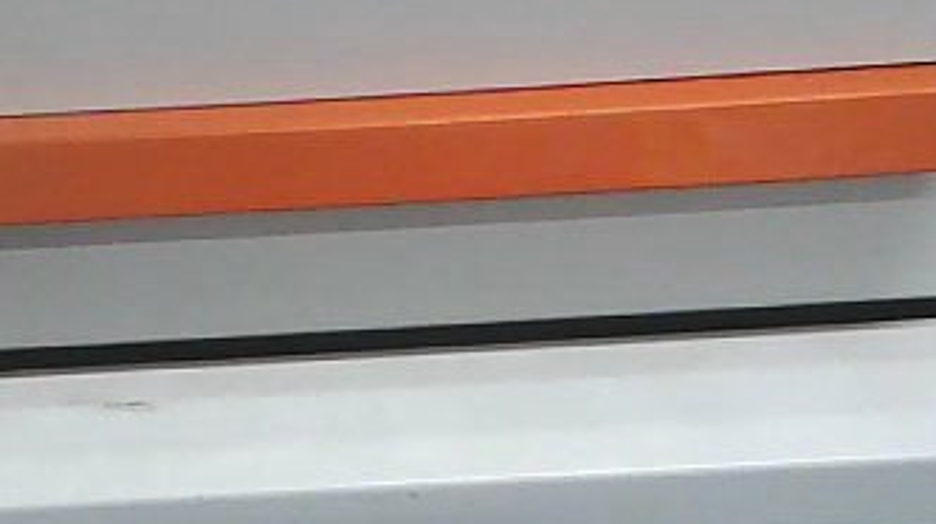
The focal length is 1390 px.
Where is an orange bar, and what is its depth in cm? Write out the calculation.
Position in the image: (300, 153)
Opposite edges: (287, 101), (293, 211)
Span in pixels = √((293 − 287)² + (211 − 101)²) = 110 px
Actual span ≈ 3.0 cm
Depth = focal length × actual span ÷ span in pixels = 1390 × 3.0 ÷ 110 = 37.9 cm
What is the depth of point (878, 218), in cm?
38.0
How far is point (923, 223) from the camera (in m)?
0.381
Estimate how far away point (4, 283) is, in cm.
38.3
